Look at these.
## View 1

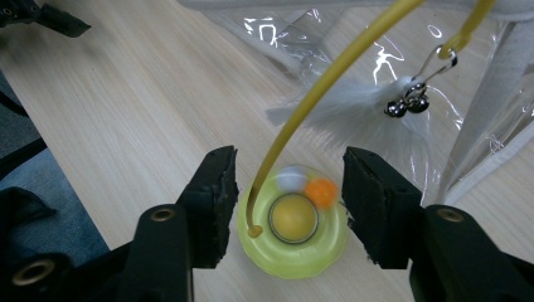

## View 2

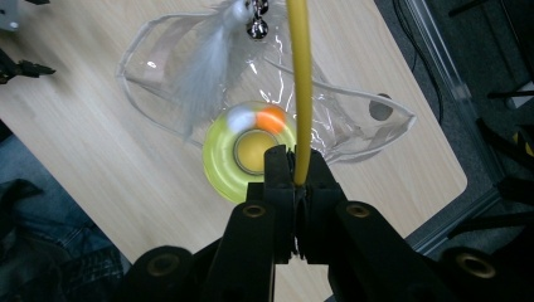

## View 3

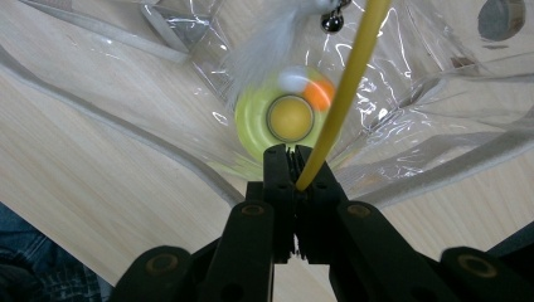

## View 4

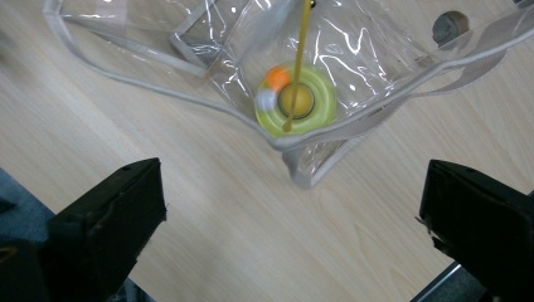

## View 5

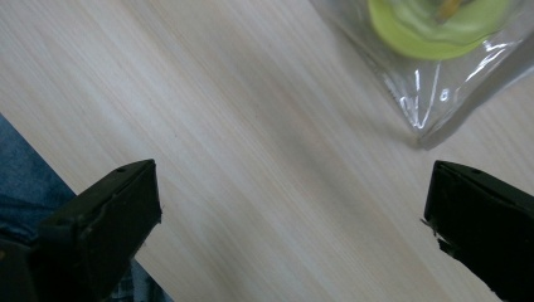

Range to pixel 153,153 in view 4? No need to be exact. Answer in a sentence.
The z-distance from the camera to pixel 153,153 in view 4 is 330 millimeters.

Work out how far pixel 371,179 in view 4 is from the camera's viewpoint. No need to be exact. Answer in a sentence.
Along the camera's viewing axis, pixel 371,179 in view 4 is 356 millimeters out.

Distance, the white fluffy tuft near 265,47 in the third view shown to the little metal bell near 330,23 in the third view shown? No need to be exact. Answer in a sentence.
The distance of the white fluffy tuft near 265,47 in the third view shown from the little metal bell near 330,23 in the third view shown is about 65 millimeters.

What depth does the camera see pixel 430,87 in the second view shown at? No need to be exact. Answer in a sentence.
Pixel 430,87 in the second view shown lies at roughly 1222 millimeters from the camera.

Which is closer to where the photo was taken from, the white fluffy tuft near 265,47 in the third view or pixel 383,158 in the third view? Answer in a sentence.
Of the white fluffy tuft near 265,47 in the third view and pixel 383,158 in the third view, the one in front from the camera's view is the white fluffy tuft near 265,47 in the third view.

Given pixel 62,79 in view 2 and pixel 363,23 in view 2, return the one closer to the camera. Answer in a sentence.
For pixel 62,79 in view 2 versus pixel 363,23 in view 2, closer to the camera is pixel 62,79 in view 2.

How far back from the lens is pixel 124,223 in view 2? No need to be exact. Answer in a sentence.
The photo places pixel 124,223 in view 2 at a depth of 445 millimeters.

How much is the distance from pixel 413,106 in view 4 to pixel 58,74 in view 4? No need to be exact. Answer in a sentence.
The distance of pixel 413,106 in view 4 from pixel 58,74 in view 4 is about 431 millimeters.

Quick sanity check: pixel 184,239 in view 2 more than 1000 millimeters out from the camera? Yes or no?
no

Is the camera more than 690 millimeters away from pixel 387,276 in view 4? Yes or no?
no

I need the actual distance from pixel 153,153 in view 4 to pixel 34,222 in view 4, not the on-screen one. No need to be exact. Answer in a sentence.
The Euclidean distance from pixel 153,153 in view 4 to pixel 34,222 in view 4 measures 194 millimeters.

